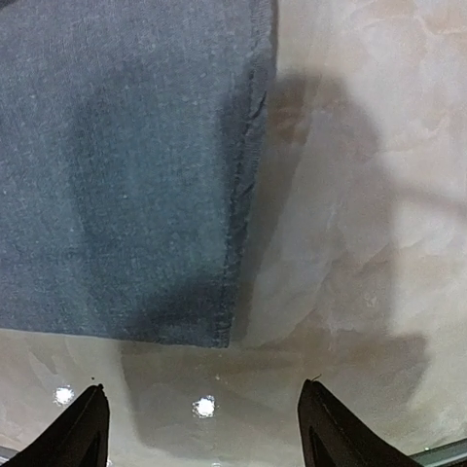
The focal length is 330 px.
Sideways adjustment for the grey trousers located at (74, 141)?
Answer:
left 1.4 in
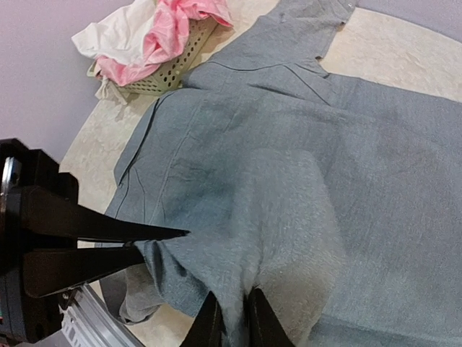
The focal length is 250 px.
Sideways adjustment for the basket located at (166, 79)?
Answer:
left 4.5 in
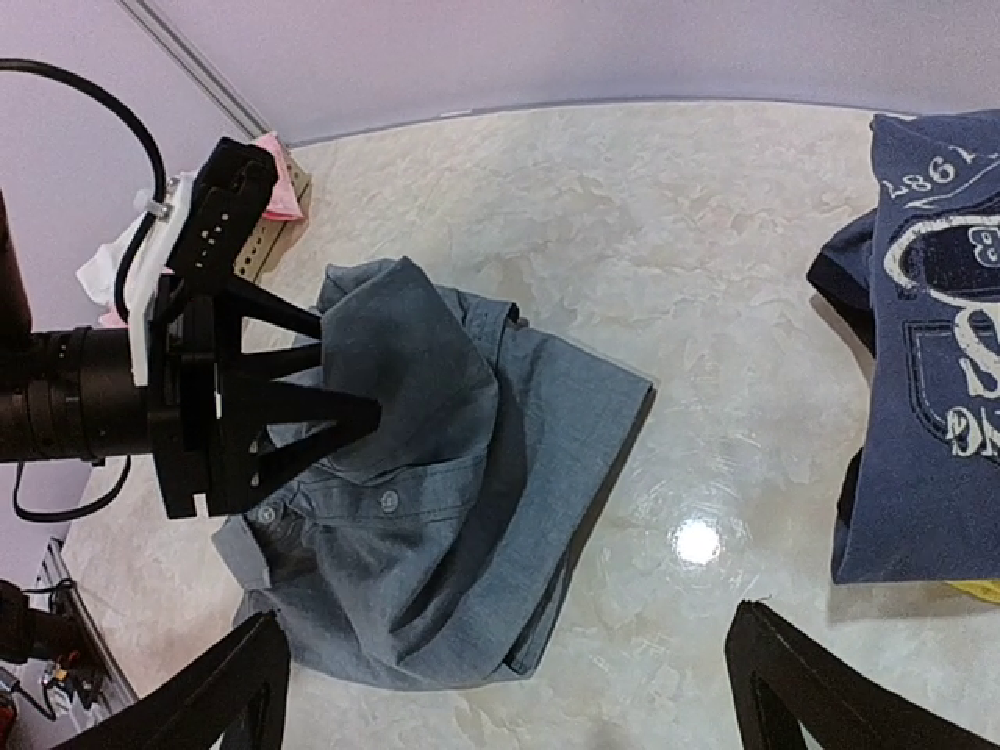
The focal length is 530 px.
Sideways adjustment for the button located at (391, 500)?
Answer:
left 2.3 in
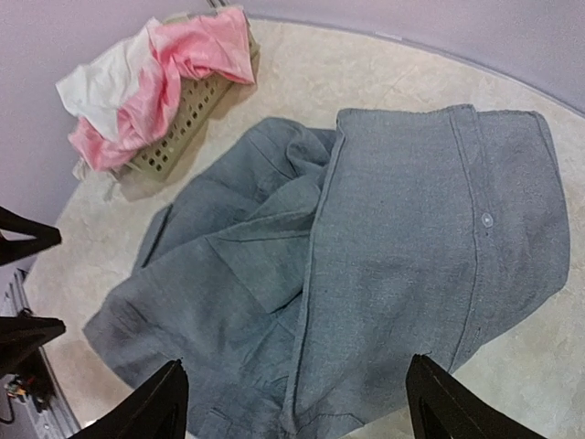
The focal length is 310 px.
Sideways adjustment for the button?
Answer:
right 6.0 in
